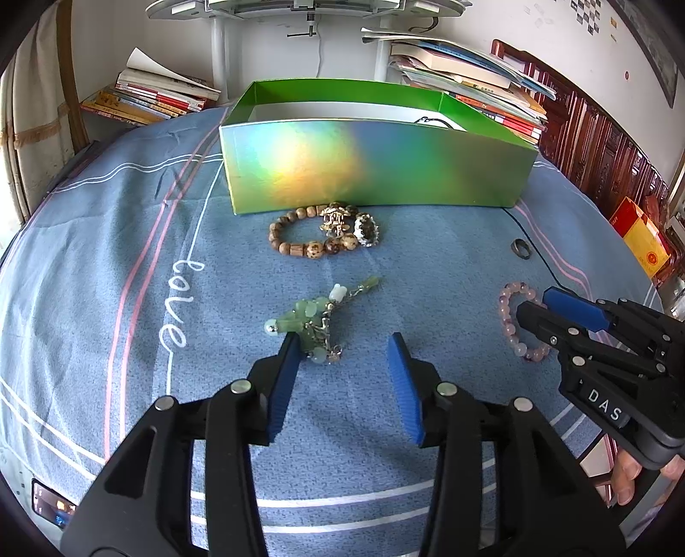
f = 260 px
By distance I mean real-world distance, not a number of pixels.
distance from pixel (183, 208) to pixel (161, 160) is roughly 146 mm
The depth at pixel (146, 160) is 261 mm.
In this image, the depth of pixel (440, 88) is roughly 336 mm.
